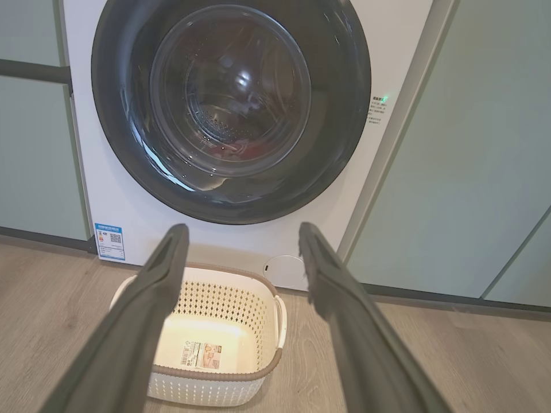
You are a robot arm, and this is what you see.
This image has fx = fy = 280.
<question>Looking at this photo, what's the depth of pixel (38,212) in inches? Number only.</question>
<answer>24.9</answer>
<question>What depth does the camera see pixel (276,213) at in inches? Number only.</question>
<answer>23.0</answer>
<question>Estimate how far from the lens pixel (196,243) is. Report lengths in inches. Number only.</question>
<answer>26.7</answer>
